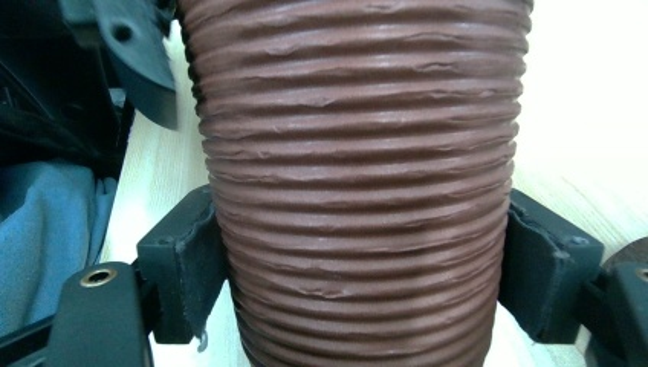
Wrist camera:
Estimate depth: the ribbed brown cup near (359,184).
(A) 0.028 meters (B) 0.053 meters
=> (B)
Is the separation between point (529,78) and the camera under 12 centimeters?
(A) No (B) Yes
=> (A)
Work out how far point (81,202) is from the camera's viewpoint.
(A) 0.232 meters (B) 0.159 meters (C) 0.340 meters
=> (A)
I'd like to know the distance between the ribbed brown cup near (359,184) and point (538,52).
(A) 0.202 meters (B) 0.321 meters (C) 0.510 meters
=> (B)
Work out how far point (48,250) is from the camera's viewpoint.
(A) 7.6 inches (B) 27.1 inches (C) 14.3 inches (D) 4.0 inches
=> (A)
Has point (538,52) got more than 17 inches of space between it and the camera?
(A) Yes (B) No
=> (B)
